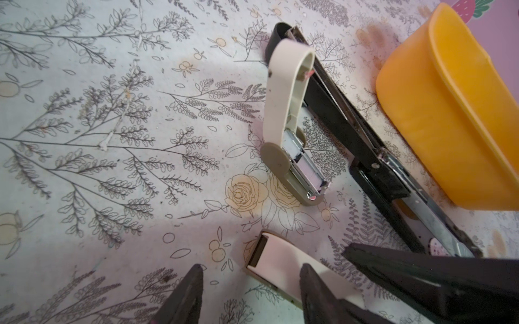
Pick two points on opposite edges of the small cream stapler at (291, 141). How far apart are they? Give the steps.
Actual size ≈ 10.3 cm
Opposite edges: (280, 41), (298, 200)
Size in the image = √((298 − 280)² + (200 − 41)²) = 160 px
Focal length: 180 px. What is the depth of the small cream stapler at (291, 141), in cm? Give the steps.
Distance = focal length × actual size / size in the image = 180 × 10.3 / 160 = 11.6 cm
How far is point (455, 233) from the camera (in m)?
0.171
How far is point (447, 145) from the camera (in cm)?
20.3
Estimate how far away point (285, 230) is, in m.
0.140
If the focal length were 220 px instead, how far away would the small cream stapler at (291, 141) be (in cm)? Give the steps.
Distance = focal length × actual size / size in the image = 220 × 10.3 / 160 = 14.2 cm
